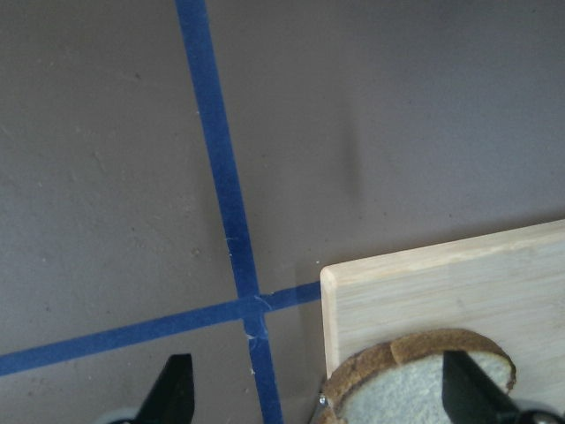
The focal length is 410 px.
**Less than 400 mm from the camera: is that where the spot at pixel (101, 219) is?**
Yep.

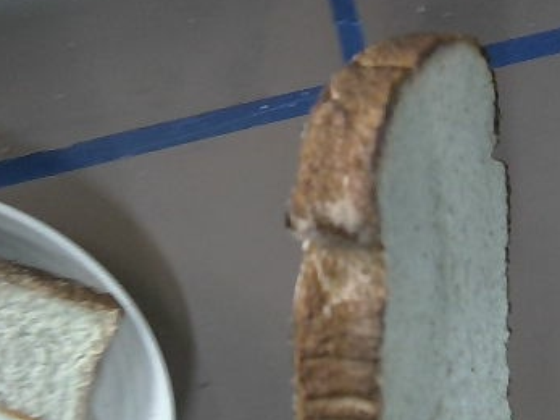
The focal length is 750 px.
**Less than 700 mm from the camera: is that where the spot at pixel (557, 396) is?**
Yep.

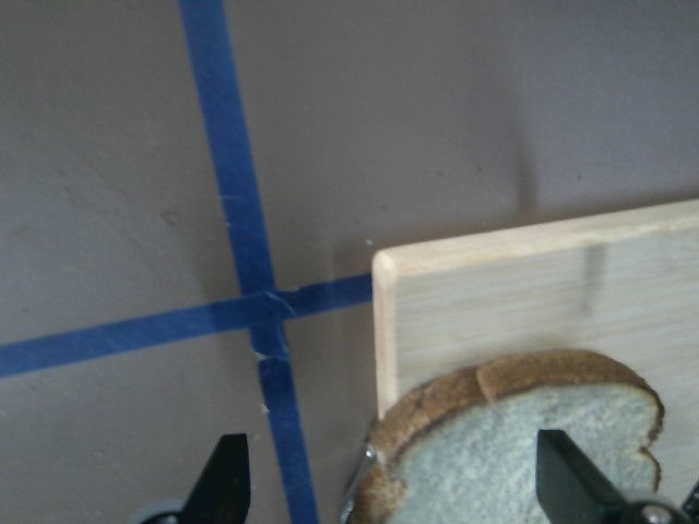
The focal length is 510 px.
**Less than 200 mm from the camera: is that where the spot at pixel (612, 367) is?**
Yep.

